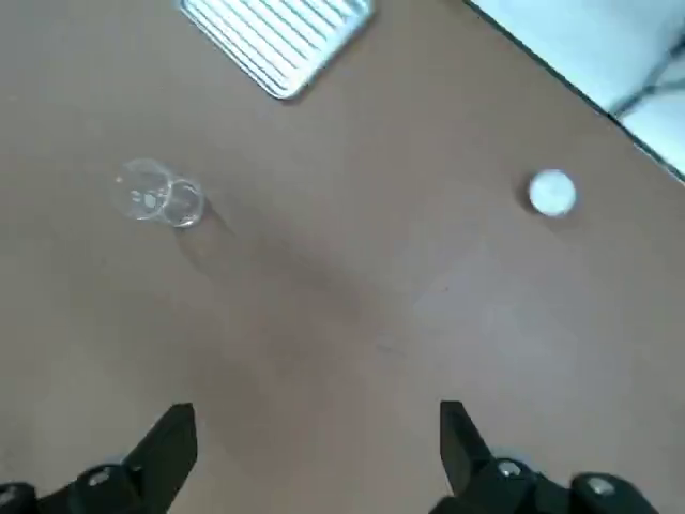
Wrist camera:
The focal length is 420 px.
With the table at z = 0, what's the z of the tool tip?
The tips are 41.1 cm up.
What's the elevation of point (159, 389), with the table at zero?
Its height is 0.0 cm.
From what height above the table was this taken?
The camera is at 56.7 cm.
